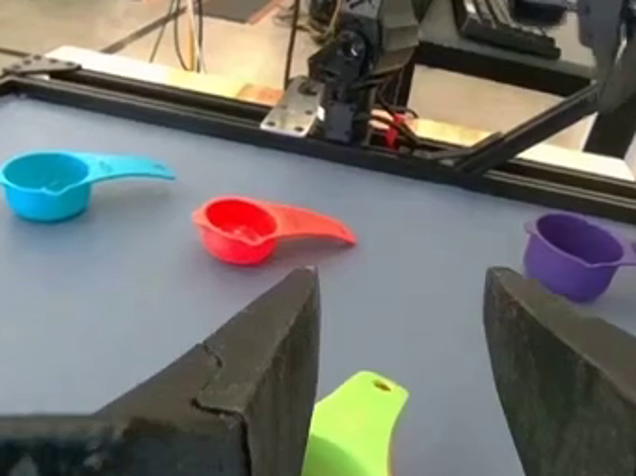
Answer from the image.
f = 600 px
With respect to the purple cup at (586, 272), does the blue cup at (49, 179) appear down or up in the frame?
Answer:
Up.
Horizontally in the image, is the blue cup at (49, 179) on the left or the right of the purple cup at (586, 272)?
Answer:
Left.
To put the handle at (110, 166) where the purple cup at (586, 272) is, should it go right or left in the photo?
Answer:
Right.
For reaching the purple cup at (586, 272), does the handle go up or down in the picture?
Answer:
Down.
